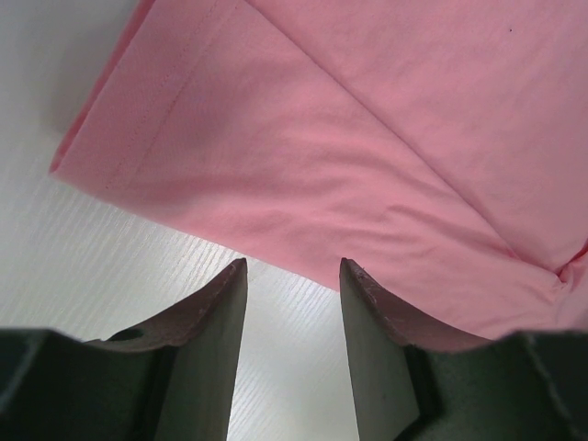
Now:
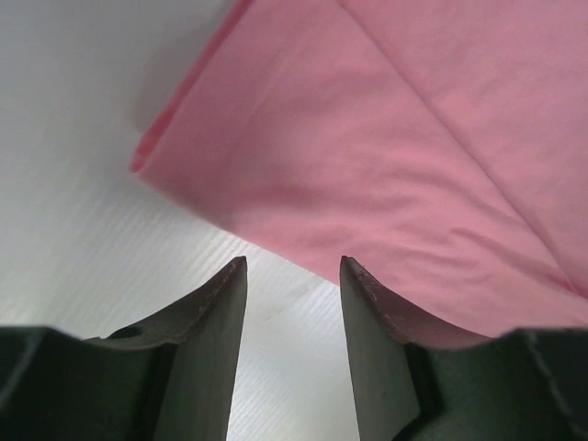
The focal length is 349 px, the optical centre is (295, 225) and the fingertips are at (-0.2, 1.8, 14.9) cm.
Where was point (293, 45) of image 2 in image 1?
[201, 39]
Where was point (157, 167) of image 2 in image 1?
[74, 166]
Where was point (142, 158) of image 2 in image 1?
[60, 158]
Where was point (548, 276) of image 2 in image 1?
[489, 244]
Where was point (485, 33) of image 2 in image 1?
[394, 17]
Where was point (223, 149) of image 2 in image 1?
[143, 144]
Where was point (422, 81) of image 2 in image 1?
[338, 67]
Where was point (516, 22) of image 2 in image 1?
[423, 5]
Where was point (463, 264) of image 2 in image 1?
[404, 239]
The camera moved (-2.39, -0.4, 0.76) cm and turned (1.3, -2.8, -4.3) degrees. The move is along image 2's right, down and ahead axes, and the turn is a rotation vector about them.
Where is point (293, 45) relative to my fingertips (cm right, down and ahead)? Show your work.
In image 1: (201, 39)
Lens distortion: small
With the camera's turn undone = (201, 39) rotated by (-1.3, 2.8, 4.3) degrees = (234, 45)
Parallax in x = 234 - 293 = -59 px
Pixels from centre = 234 - 295 = -61 px
Depth = (focal length * move right - pixels from centre * move ahead) / parallax = (349 * (-2.39) - (-61) * 0.76) / (-59) = (-834.11 - (-46.36)) / (-59) = -787.75 / (-59) = 13.4 cm
Right of the camera = (x - centre x) * depth / focal length = (293 - 295) * 13.4 / 349 = -0.1 cm
Down from the camera = (y - centre y) * depth / focal length = (45 - 225) * 13.4 / 349 = -6.9 cm
Offset = (right, down, depth) - fingertips = (-0.1, -6.9, 13.4) - (-0.2, 1.8, 14.9) = (0.1, -8.7, -1.5) cm
Is that point where the fingertips would close? no
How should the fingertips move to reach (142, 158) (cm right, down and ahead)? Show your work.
In image 1: (60, 158)
Lens distortion: small
With the camera's turn undone = (60, 158) rotated by (-1.3, 2.8, 4.3) degrees = (90, 152)
Parallax in x = 90 - 142 = -52 px
Pixels from centre = 90 - 295 = -205 px
Depth = (focal length * move right - pixels from centre * move ahead) / parallax = (349 * (-2.39) - (-205) * 0.76) / (-52) = (-834.11 - (-155.8)) / (-52) = -678.31 / (-52) = 13.0 cm
Right of the camera = (x - centre x) * depth / focal length = (142 - 295) * 13.0 / 349 = -5.7 cm
Down from the camera = (y - centre y) * depth / focal length = (158 - 225) * 13.0 / 349 = -2.5 cm
Offset = (right, down, depth) - fingertips = (-5.7, -2.5, 13.0) - (-0.2, 1.8, 14.9) = (-5.5, -4.3, -1.9) cm
Is that point where the fingertips would close? no
